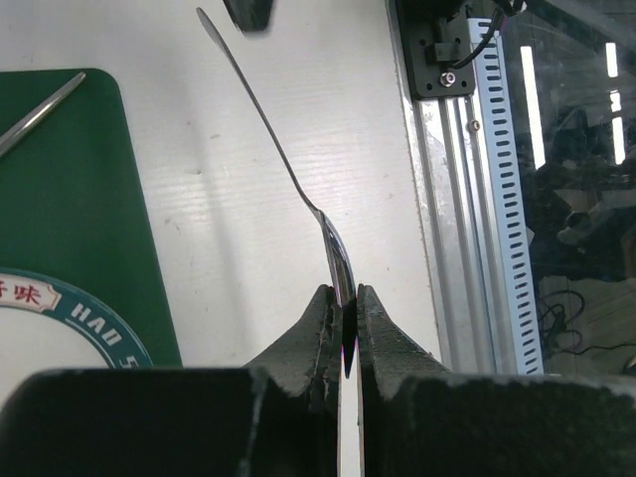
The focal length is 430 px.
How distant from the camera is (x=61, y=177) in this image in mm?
308

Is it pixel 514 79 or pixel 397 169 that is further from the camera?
pixel 514 79

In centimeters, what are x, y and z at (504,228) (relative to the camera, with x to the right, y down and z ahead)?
(19.7, -1.1, 44.0)

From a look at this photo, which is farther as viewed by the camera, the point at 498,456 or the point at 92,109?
the point at 92,109

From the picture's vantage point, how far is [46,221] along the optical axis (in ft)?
1.003

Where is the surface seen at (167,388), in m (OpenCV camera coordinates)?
(-0.011, 0.011, 0.034)

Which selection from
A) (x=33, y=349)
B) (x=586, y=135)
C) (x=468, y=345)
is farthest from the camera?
(x=586, y=135)

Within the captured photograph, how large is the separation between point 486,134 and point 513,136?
0.037 meters

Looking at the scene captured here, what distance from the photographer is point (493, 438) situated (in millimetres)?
29

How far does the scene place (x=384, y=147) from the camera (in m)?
0.388

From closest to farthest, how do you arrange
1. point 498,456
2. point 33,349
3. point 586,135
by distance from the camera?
point 498,456 → point 33,349 → point 586,135

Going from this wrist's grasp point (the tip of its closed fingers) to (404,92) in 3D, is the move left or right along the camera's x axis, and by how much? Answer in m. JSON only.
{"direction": "right", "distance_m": 0.070}

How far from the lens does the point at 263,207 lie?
354mm

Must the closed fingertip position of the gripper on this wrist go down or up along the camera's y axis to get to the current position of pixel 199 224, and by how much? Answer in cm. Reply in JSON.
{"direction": "up", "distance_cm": 3.1}

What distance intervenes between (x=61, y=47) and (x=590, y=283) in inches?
22.32

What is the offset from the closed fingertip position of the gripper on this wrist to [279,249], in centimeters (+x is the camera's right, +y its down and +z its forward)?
(-4.2, -1.0, 21.1)

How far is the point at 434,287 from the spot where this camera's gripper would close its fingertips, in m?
0.286

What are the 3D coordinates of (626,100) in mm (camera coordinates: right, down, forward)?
(386, -173, 505)

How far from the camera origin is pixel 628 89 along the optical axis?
0.506 meters

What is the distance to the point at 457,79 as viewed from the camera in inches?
15.96

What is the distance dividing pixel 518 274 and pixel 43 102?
443 mm

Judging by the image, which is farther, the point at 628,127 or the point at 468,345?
the point at 628,127

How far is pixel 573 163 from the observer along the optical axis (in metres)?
0.475

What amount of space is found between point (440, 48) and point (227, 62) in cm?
19.3

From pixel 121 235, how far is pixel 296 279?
0.445 feet

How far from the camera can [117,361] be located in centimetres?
30.1

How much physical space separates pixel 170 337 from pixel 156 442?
0.323 m
